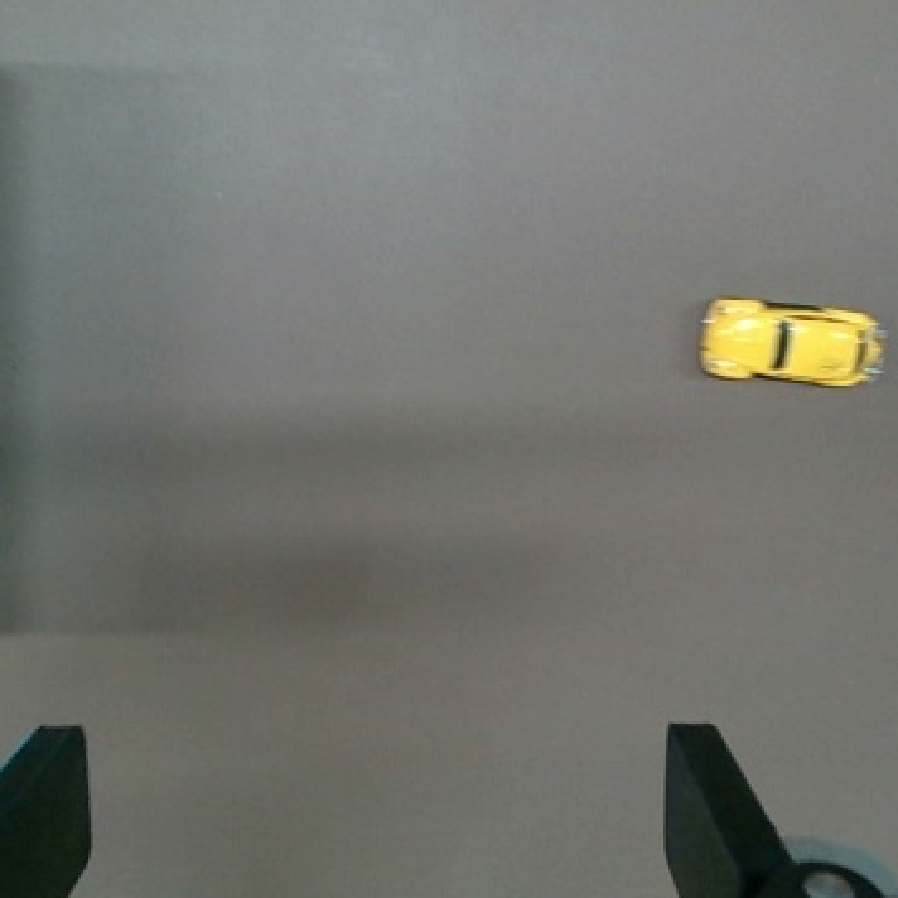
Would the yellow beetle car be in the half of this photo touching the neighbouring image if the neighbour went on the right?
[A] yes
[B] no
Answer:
A
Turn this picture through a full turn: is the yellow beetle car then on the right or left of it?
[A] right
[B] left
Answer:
A
